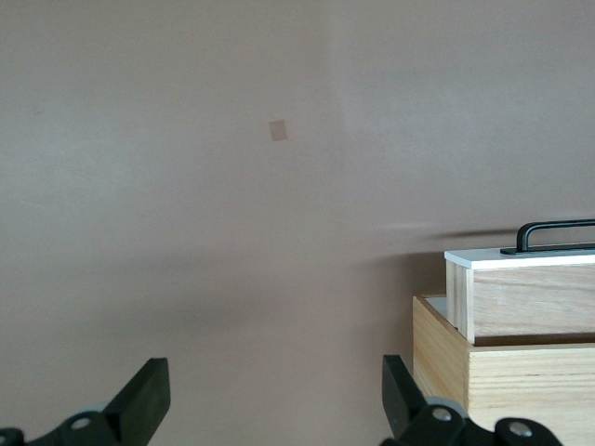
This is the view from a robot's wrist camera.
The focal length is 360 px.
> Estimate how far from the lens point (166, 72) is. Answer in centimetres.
54.3cm.
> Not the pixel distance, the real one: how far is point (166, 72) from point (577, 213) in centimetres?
67.6cm.
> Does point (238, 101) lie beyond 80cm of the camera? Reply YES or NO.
NO.
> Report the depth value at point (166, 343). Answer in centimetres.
59.8cm.
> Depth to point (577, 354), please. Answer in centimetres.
37.5cm.
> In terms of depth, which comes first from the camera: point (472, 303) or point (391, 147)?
Point (472, 303).
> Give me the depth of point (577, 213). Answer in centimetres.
56.4cm.
